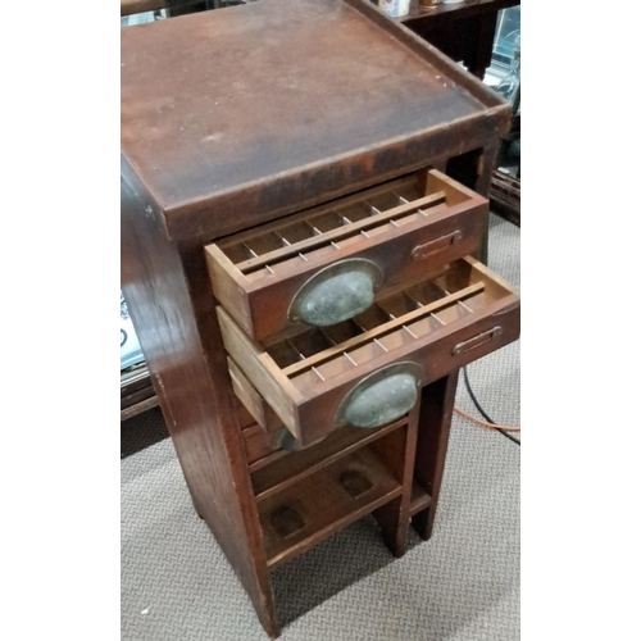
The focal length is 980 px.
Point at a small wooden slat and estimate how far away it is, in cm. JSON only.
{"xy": [341, 232], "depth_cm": 120.8}
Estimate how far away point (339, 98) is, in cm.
128.9
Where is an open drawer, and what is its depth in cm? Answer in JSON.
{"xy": [378, 351], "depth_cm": 122.3}
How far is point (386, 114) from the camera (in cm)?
125.9
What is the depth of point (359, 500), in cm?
166.5
